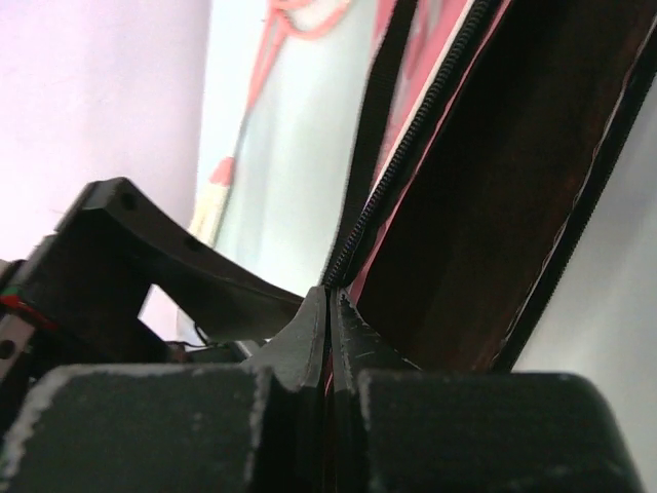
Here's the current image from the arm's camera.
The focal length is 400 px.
the depth at pixel (526, 184) (centimetres)?
Answer: I'd estimate 17.3 cm.
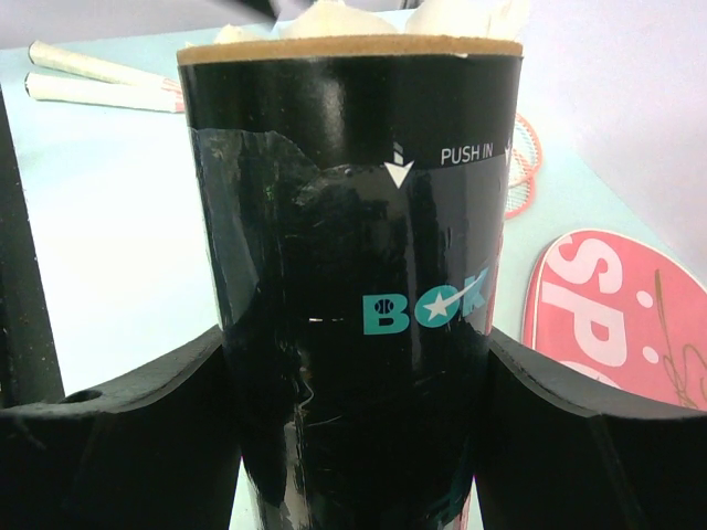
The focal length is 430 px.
the depth at pixel (354, 246) (centimetres)?
Answer: I'd estimate 7.1 cm.
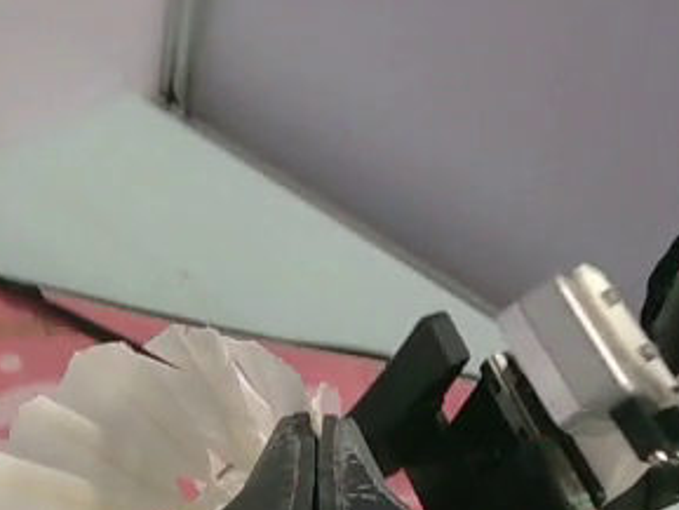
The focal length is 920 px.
the depth at pixel (560, 393) (centimetres)?
Answer: I'd estimate 25.9 cm.
